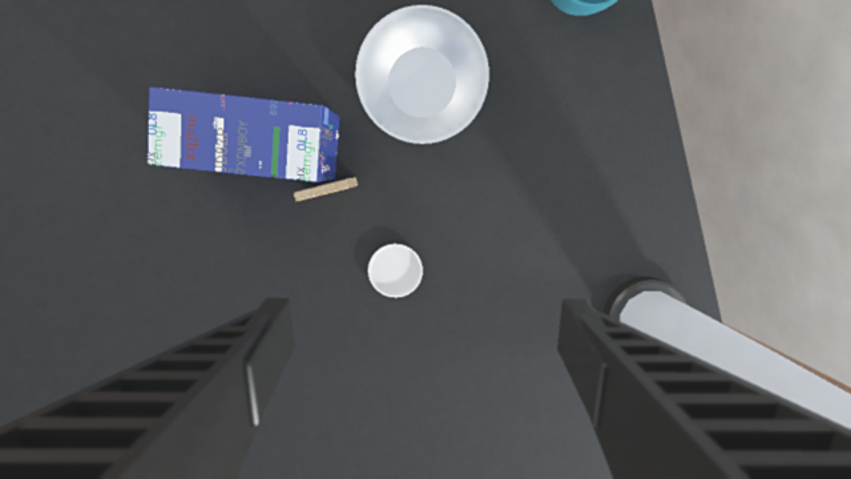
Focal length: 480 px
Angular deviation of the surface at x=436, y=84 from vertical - 90 degrees
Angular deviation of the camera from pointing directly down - 8 degrees
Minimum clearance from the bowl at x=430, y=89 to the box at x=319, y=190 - 5.7 cm
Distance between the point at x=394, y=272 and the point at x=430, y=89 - 19.8 cm
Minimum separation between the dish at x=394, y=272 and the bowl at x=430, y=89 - 10.9 cm
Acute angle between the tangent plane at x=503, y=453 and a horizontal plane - 0 degrees
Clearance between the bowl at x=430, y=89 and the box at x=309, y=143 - 2.9 cm
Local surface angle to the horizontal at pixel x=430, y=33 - 43 degrees
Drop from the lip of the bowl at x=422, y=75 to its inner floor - 3.7 cm
